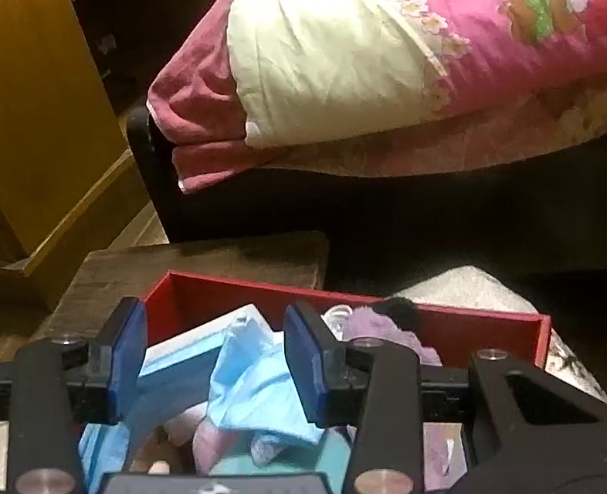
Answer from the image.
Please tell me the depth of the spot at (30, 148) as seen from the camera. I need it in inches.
33.0 inches
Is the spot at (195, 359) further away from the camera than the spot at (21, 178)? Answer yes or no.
No
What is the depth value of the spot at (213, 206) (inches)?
22.6 inches
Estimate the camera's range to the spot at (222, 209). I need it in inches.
22.6 inches
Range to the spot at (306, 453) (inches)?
8.4 inches
